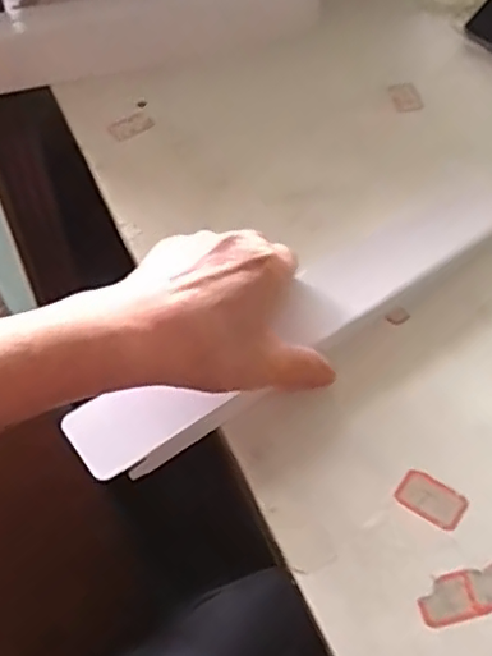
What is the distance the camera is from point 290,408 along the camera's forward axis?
427mm

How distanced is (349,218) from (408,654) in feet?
0.955

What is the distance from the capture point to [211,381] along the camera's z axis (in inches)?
14.65

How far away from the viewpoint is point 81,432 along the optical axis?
0.406 meters

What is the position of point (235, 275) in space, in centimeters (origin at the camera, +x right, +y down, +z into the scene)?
(-0.5, -2.7, 37.2)

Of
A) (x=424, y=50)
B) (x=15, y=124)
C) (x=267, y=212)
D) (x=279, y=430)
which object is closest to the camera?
(x=279, y=430)

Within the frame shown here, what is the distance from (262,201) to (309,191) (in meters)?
0.036

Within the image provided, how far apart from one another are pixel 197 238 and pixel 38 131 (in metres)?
0.421

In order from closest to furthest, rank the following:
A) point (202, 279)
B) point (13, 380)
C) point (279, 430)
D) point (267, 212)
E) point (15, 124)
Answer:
point (13, 380)
point (202, 279)
point (279, 430)
point (267, 212)
point (15, 124)

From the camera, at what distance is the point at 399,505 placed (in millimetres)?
388

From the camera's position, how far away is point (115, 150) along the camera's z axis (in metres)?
0.579

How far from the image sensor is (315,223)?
512 millimetres

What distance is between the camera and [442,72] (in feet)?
1.988

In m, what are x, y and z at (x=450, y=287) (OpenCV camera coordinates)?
(0.134, -0.027, 0.462)

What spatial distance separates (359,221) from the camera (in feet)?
1.661

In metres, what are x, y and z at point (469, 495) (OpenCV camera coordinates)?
(0.124, 0.093, 0.389)

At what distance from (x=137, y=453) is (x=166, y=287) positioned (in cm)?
9.6

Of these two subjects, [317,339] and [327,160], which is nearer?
[317,339]

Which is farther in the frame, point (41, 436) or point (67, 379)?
point (41, 436)

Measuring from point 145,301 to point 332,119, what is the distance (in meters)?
0.286

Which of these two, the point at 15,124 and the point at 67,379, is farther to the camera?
the point at 15,124

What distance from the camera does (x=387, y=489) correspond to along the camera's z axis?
394 millimetres

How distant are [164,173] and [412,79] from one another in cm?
22.9
